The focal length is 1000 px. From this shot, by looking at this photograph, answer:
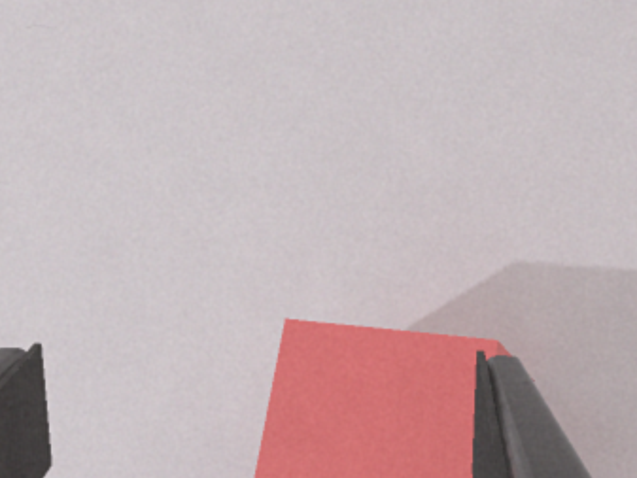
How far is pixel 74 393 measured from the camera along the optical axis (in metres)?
0.301

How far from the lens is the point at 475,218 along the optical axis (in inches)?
10.76

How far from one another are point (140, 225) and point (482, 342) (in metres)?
0.137

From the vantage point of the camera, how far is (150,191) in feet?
1.031

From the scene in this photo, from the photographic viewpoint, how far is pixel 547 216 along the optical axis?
266 millimetres

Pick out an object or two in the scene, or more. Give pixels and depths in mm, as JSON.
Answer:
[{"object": "block", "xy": [371, 450], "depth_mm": 213}]

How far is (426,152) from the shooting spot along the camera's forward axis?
0.285 metres

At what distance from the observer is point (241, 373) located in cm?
28.4

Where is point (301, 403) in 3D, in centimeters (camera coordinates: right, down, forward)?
(-0.4, 3.6, 22.2)

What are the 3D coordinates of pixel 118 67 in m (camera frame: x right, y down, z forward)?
(-0.066, -0.057, 0.334)

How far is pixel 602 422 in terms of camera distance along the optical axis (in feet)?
0.803

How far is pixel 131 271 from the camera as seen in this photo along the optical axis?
308 mm
